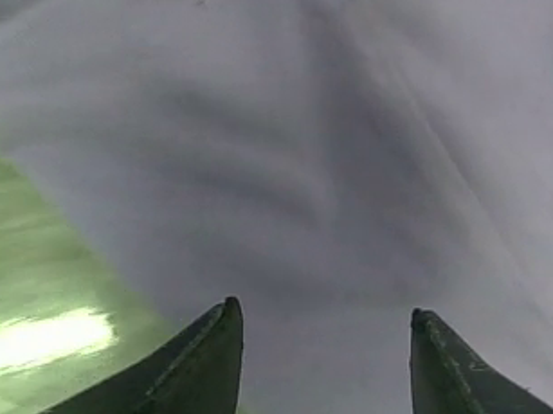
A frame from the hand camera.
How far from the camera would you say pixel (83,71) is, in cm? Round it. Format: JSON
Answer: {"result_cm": 16}
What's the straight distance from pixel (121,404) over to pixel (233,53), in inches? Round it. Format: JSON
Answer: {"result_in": 4}
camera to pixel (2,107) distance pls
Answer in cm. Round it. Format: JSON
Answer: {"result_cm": 16}
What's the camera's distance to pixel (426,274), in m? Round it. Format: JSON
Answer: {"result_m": 0.19}
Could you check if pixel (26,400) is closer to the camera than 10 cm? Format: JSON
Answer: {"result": false}
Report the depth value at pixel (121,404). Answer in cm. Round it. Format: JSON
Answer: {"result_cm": 9}
